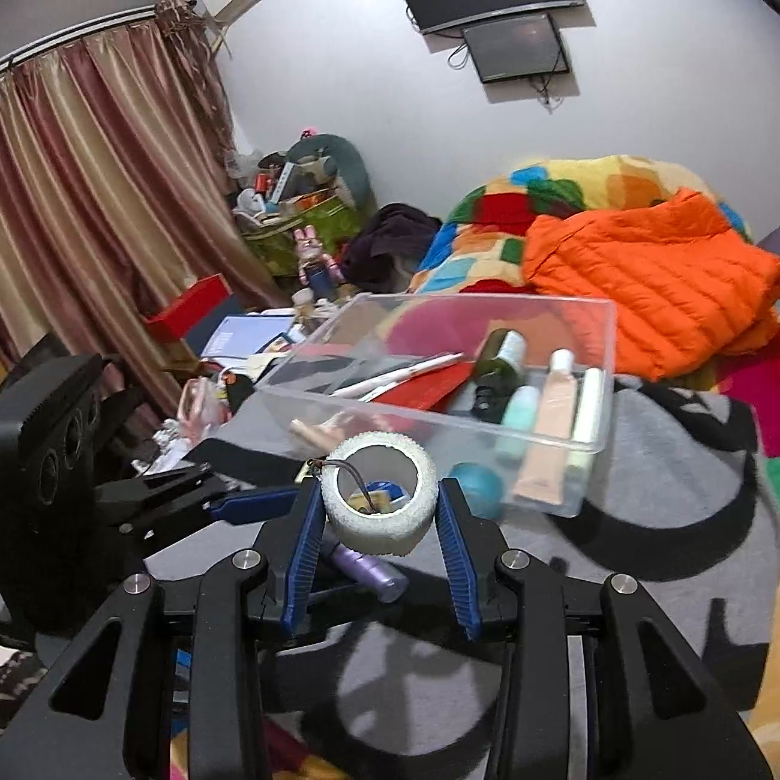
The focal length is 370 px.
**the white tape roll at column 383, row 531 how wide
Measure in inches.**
1.4

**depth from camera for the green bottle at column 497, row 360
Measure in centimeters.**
28.2

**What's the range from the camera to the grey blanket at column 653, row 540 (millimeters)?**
167

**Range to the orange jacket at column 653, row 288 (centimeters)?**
38.2

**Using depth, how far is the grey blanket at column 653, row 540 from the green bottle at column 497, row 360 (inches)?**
7.1

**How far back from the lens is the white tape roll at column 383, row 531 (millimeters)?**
104

